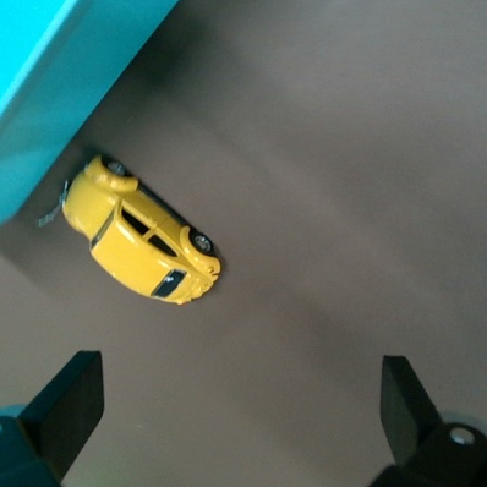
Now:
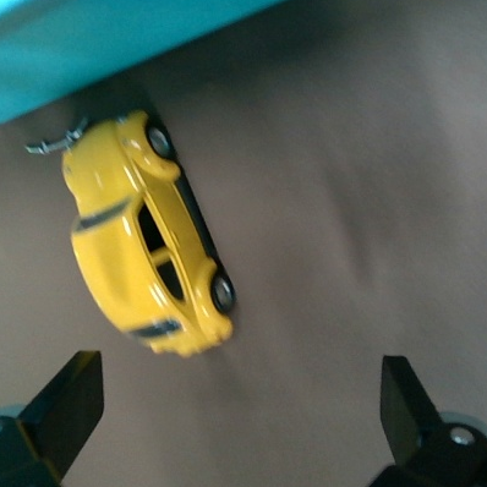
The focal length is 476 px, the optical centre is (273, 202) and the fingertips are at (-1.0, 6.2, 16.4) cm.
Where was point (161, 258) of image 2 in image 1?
[149, 235]
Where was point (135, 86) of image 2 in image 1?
[85, 143]
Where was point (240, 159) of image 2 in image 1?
[169, 154]
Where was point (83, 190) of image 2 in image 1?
[84, 221]
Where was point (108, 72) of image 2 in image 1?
[65, 143]
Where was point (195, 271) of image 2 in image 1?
[176, 236]
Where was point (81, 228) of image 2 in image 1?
[94, 245]
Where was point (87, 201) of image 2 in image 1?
[89, 227]
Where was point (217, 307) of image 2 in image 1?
[202, 252]
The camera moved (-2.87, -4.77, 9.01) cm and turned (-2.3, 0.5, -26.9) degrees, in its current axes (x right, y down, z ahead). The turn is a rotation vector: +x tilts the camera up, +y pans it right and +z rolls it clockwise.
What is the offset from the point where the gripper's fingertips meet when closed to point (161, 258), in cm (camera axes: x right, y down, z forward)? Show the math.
In image 1: (149, 235)
Lens distortion: small
Corrected for the turn = (149, 235) rotated by (2.3, -0.5, 26.9) degrees = (148, 156)
Parallax in y = 156 - 258 = -102 px
Pixels from centre = 156 - 202 = -46 px
Depth = (focal length * move down - pixels from centre * move ahead) / parallax = (476 * (-4.77) - (-46) * 9.01) / (-102) = (-2270.52 - (-414.46)) / (-102) = -1856.06 / (-102) = 18.2 cm
Right of the camera = (x - centre x) * depth / focal length = (161 - 273) * 18.2 / 476 = -4.3 cm
Down from the camera = (y - centre y) * depth / focal length = (258 - 202) * 18.2 / 476 = 2.1 cm
Offset = (right, down, depth) - fingertips = (-4.3, 2.1, 18.2) - (-1.0, 6.2, 16.4) = (-3.3, -4.1, 1.8) cm
Is that point where the fingertips would close? no
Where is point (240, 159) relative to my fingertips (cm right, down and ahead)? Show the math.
In image 1: (169, 154)
Lens distortion: small
Corrected for the turn = (169, 154) rotated by (2.3, -0.5, 26.9) degrees = (202, 92)
Parallax in y = 92 - 159 = -67 px
Pixels from centre = 92 - 202 = -110 px
Depth = (focal length * move down - pixels from centre * move ahead) / parallax = (476 * (-4.77) - (-110) * 9.01) / (-67) = (-2270.52 - (-991.1)) / (-67) = -1279.42 / (-67) = 19.1 cm
Right of the camera = (x - centre x) * depth / focal length = (240 - 273) * 19.1 / 476 = -1.3 cm
Down from the camera = (y - centre y) * depth / focal length = (159 - 202) * 19.1 / 476 = -1.7 cm
Offset = (right, down, depth) - fingertips = (-1.3, -1.7, 19.1) - (-1.0, 6.2, 16.4) = (-0.3, -7.9, 2.7) cm
Is that point where the fingertips would close? no
